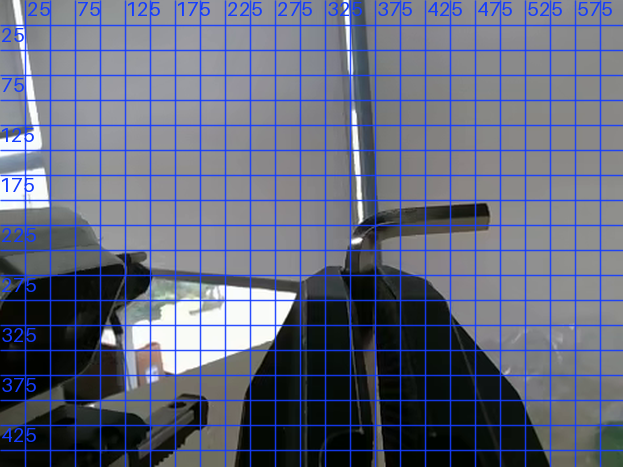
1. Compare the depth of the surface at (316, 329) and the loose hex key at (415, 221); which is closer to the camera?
Should be the surface at (316, 329).
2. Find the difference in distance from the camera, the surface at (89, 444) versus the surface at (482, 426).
The surface at (89, 444) sits 6.9cm further back.
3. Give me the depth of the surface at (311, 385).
I'd estimate 6.2cm.
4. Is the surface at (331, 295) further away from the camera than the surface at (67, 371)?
No
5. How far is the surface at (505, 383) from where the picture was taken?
The depth is 6.8cm.
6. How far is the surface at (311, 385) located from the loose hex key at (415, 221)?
About 4.9cm apart.
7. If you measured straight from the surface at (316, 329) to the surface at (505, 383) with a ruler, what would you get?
approx 2.6cm
